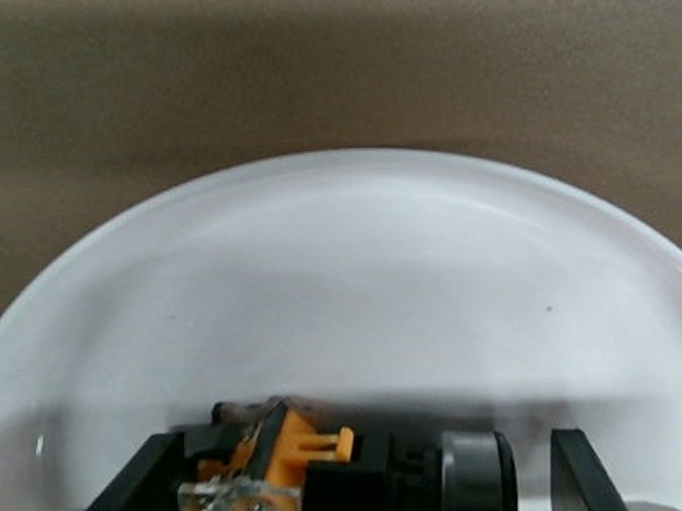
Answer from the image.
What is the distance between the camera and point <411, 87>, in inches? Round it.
Close to 5 in.
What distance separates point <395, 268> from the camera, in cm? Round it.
13 cm.
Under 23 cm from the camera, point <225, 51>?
yes
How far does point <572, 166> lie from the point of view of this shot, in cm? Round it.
That's 13 cm.
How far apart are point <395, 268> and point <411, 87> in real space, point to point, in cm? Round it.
Roughly 4 cm in a straight line.
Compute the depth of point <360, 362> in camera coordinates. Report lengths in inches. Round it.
Its depth is about 6 in.
